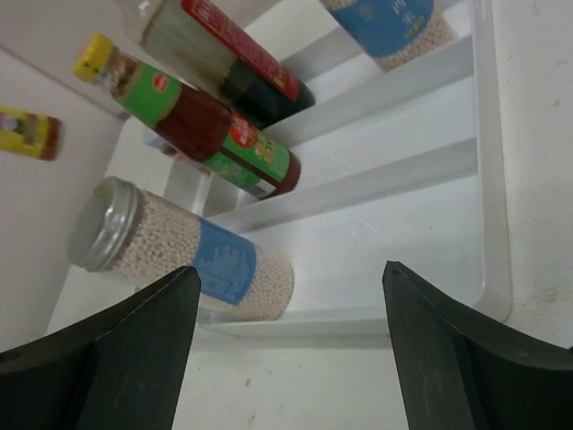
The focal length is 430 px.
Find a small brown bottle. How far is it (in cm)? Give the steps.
Position in the image: (2, 127)
Edge pixels: (0, 150), (9, 109)
Apparent span = √((9 - 0)² + (150 - 109)²) = 42 px
Physical span ≈ 4.0 cm
Distance from the camera = focal length × physical span / apparent span = 430 × 4.0 / 42 = 41.0 cm
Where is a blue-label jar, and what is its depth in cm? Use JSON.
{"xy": [374, 0], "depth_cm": 26.9}
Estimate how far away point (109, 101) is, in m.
0.91
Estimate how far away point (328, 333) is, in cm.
29.4
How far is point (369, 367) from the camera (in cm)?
26.6
